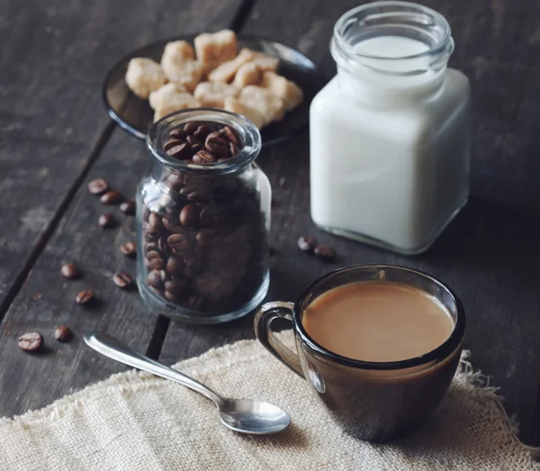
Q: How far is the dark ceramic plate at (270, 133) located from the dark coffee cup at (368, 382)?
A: 26.1 centimetres or so.
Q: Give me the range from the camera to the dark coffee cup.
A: It's about 68.3 centimetres away.
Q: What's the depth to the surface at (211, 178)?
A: That's 75.6 centimetres.
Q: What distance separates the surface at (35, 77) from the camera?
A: It's 99.7 centimetres away.
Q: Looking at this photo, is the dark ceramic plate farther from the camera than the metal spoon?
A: yep
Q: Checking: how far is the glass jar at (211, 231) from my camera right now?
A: The camera is 76.0 centimetres from the glass jar at (211, 231).
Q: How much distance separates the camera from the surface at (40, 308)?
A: Around 80.5 centimetres.
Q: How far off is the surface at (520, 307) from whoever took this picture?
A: It's about 79.5 centimetres away.
